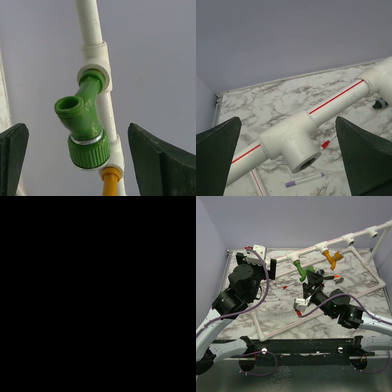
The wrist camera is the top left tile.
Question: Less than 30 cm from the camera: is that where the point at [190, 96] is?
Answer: no

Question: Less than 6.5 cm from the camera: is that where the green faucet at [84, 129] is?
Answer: no

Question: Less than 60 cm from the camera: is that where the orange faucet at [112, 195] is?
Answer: yes

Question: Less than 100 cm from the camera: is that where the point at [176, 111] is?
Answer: yes

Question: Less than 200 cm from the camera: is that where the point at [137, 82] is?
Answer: yes

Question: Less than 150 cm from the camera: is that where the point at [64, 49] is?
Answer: yes

